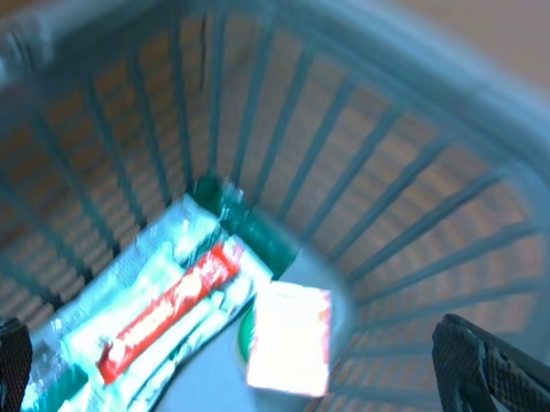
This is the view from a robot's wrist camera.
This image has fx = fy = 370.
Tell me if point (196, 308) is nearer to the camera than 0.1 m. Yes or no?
No
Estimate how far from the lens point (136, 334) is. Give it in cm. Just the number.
31.8
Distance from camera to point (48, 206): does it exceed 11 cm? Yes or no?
Yes
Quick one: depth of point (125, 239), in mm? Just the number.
355
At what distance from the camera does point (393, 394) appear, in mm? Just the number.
253
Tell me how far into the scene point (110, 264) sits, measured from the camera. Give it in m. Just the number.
0.355
